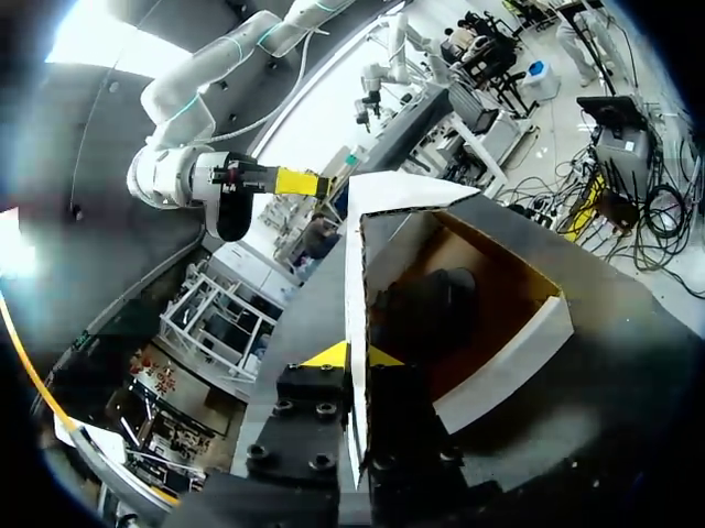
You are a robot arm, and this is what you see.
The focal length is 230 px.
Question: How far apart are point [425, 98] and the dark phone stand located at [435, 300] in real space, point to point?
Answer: 157.4 cm

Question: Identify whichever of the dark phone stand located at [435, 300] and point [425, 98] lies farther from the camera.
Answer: point [425, 98]

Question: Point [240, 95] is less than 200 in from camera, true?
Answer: yes

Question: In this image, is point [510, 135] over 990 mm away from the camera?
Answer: yes

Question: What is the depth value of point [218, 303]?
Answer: 344.7 cm

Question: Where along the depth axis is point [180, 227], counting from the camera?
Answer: 370.9 cm

